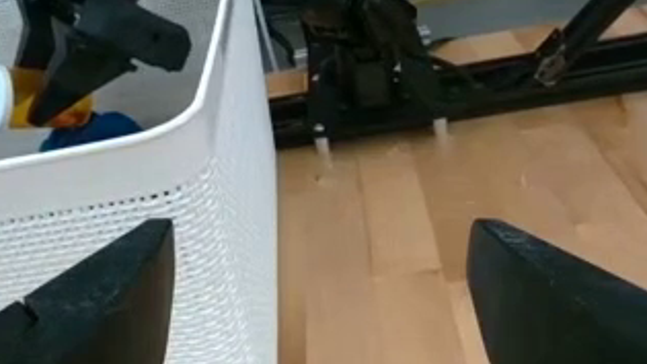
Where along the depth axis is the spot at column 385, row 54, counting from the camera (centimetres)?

59.3 centimetres

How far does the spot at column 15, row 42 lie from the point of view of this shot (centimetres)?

55.4 centimetres

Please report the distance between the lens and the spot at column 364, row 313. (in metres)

0.442 metres

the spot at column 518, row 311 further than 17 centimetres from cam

no

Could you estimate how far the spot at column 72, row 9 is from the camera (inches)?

17.0 inches

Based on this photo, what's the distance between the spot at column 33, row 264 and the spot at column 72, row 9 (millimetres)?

242 millimetres

